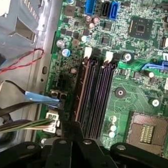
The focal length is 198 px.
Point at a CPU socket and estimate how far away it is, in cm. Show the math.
Location: (145, 131)
Opposite edges: (128, 127), (166, 137)
Size in pixels = √((166 - 128)² + (137 - 127)²) = 39 px
True size ≈ 4.2 cm
Depth = focal length × true size / size in pixels = 198 × 4.2 / 39 = 21.3 cm
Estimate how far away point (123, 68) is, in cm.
21.0
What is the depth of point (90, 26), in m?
0.20
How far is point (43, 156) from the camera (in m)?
0.10
